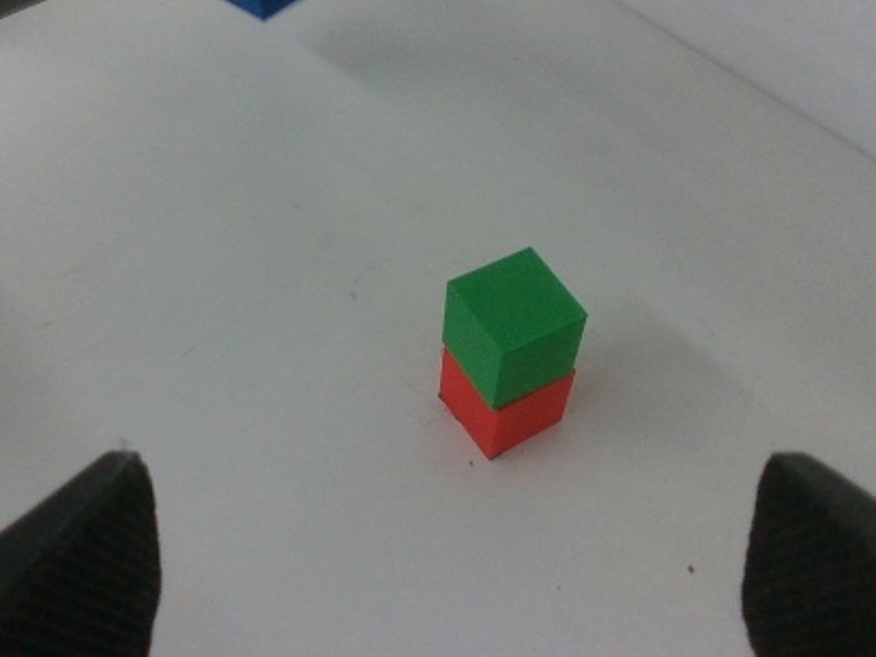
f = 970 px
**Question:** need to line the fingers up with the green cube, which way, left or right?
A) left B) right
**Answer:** B)

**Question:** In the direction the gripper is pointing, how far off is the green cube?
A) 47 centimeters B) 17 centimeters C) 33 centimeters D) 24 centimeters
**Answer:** C)

